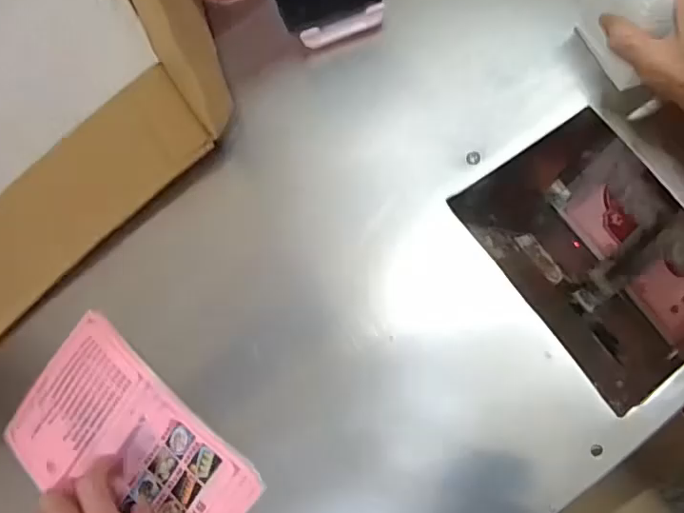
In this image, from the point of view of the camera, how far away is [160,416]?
0.349 metres

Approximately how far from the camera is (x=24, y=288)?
15.86 inches

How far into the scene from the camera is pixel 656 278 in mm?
457

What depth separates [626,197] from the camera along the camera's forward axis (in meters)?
0.442

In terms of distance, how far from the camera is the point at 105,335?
0.372 meters

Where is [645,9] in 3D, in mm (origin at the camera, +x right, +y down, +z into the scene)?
(184, -155, 305)

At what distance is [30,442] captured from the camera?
353mm

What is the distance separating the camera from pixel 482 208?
434mm

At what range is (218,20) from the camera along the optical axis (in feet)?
1.511

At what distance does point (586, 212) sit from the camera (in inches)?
19.74
